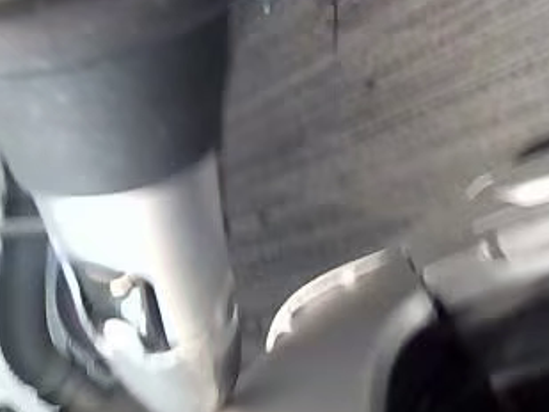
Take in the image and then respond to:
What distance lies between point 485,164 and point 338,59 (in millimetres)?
218

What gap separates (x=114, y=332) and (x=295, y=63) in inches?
27.41

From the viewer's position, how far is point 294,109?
74.4 cm

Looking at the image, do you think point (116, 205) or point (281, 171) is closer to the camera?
point (116, 205)

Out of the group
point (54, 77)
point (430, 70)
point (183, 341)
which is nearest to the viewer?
point (54, 77)

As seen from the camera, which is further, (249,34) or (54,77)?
(249,34)

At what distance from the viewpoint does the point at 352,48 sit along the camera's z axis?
0.686 m

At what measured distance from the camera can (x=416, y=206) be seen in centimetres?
67.7

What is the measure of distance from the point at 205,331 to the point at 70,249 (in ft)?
0.071

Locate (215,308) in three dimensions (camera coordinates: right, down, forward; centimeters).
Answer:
(-0.8, 1.4, 7.4)

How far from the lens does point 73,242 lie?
6.3cm

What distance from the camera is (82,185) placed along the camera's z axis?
0.191ft

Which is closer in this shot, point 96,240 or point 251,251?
point 96,240

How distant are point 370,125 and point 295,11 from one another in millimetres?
189

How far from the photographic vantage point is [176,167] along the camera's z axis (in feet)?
0.199

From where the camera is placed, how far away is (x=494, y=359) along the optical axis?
0.152 m

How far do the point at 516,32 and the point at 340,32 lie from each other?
0.202 meters

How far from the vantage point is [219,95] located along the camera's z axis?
0.061 meters

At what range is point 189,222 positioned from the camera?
66 millimetres

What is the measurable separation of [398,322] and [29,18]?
95mm

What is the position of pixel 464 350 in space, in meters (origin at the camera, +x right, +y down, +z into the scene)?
(0.048, 0.037, 0.151)

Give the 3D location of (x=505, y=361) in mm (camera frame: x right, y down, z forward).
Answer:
(58, 39, 152)

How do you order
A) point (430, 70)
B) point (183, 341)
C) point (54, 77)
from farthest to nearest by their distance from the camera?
point (430, 70) → point (183, 341) → point (54, 77)
